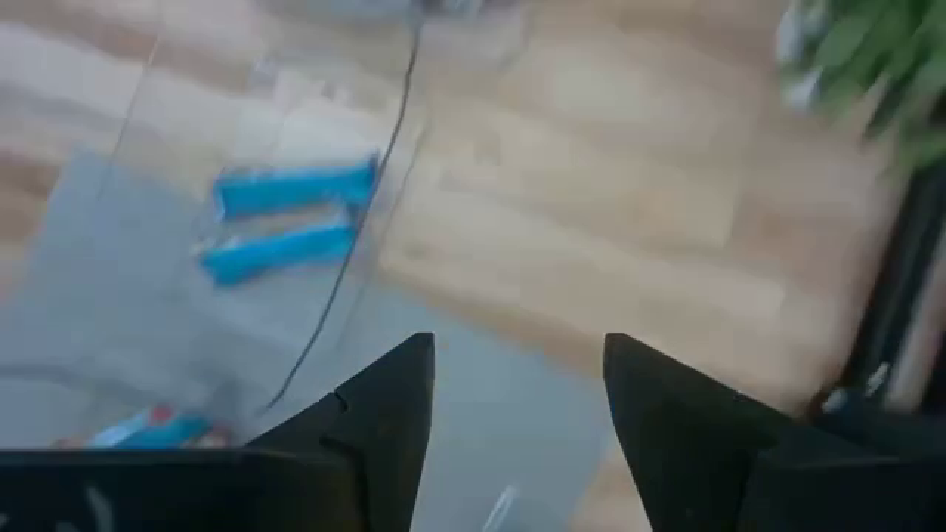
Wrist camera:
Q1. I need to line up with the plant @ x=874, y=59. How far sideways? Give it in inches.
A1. Should be 8.1 inches right.

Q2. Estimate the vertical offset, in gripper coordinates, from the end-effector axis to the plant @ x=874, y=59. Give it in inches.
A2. Move the gripper 2.8 inches up.

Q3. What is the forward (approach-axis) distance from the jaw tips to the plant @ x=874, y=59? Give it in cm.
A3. Estimated 18.7 centimetres.

